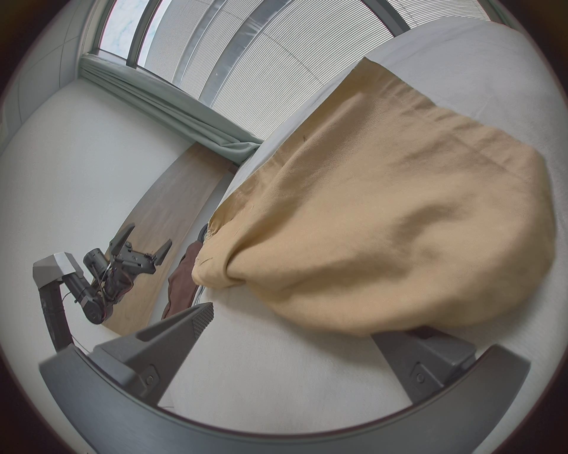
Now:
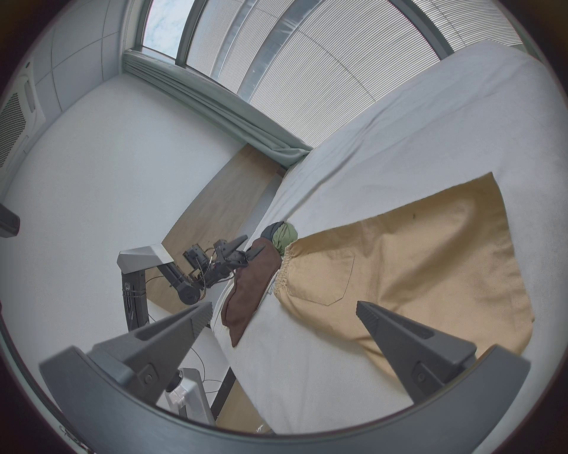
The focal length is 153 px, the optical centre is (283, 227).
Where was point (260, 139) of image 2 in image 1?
[207, 135]
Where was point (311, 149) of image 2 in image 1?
[262, 141]
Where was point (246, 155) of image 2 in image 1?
[194, 153]
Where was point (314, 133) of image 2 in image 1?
[264, 124]
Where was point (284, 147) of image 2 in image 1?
[233, 142]
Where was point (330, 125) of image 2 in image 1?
[280, 115]
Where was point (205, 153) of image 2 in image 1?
[149, 155]
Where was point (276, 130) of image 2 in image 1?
[223, 124]
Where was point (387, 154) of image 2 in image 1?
hidden
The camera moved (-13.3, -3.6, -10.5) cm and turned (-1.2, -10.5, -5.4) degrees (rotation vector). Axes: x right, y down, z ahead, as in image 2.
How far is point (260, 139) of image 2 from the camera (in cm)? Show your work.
In image 1: (207, 135)
Lens distortion: too large to triangulate
Depth by eye ≈ 121.1 cm
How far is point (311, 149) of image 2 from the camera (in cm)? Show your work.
In image 1: (262, 141)
Lens distortion: too large to triangulate
Depth by eye ≈ 121.3 cm
